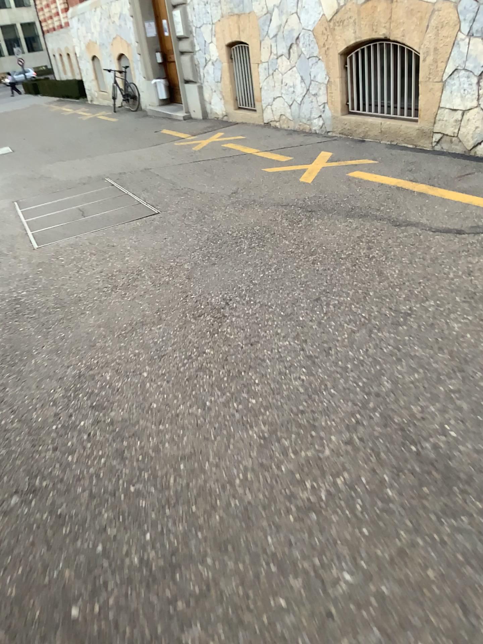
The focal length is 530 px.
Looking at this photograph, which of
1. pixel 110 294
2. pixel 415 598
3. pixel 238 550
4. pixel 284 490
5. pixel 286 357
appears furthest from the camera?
pixel 110 294

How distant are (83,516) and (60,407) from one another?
0.75 meters

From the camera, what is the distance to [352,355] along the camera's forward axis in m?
2.42

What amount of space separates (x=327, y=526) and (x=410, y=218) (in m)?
2.72

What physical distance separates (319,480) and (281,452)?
197 mm

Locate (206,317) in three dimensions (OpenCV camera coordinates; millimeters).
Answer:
(-192, 11, 3004)

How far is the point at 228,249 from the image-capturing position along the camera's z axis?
393 cm

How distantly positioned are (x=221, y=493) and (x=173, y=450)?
317mm

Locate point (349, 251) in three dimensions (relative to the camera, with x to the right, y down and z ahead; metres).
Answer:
(0.72, -0.42, 3.49)

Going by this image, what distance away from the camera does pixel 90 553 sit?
1.68 m

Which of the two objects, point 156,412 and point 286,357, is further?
point 286,357

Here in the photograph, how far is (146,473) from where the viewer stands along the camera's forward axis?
6.44ft

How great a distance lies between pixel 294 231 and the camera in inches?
159

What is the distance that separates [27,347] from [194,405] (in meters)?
1.32

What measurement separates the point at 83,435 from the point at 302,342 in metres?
1.09

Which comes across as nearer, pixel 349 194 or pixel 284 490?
pixel 284 490

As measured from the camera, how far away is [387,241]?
11.6 feet

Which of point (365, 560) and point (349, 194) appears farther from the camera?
point (349, 194)

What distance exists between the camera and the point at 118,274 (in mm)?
3867

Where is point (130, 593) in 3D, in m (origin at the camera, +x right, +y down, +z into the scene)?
(-0.32, 0.80, 1.53)

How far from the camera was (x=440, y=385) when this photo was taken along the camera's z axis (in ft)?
6.95

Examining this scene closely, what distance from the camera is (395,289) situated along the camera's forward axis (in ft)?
9.53

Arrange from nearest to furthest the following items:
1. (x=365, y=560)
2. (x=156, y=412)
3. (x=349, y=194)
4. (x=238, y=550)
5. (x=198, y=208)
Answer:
(x=365, y=560), (x=238, y=550), (x=156, y=412), (x=349, y=194), (x=198, y=208)
